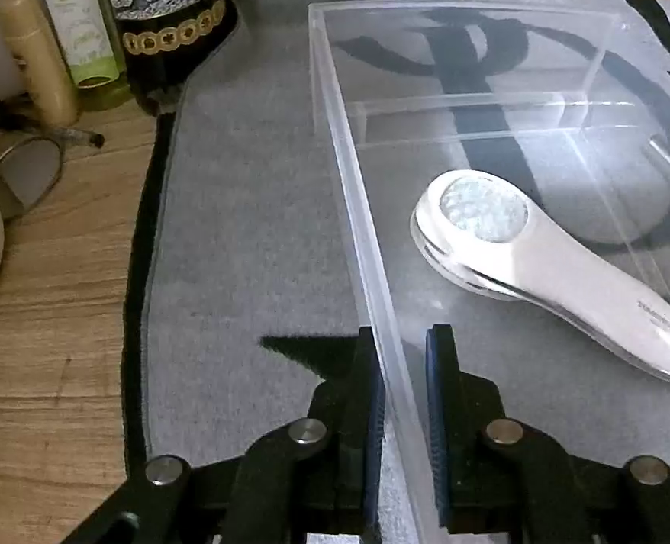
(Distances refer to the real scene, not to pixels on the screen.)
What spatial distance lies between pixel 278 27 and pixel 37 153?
0.188 meters

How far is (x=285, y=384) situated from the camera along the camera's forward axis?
0.181 metres

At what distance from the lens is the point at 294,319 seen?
0.638 feet

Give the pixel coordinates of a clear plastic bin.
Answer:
(591, 50)

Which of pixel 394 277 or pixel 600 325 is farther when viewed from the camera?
pixel 394 277

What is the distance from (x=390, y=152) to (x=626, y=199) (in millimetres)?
134

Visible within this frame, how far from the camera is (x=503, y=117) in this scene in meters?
0.246

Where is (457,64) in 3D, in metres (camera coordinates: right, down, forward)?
(0.059, -0.103, 0.211)

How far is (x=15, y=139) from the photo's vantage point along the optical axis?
0.275 meters

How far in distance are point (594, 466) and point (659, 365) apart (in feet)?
0.397

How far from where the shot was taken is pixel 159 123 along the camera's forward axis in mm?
265

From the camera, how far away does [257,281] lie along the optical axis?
0.669 ft

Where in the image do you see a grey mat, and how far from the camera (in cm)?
[248, 188], 22.9 cm

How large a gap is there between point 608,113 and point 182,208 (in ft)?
0.768

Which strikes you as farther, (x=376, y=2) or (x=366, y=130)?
(x=366, y=130)

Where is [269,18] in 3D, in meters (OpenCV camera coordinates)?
(-0.050, -0.169, 0.284)

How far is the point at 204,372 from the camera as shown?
18.5cm

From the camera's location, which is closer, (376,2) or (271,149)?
(376,2)

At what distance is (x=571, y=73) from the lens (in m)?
0.217
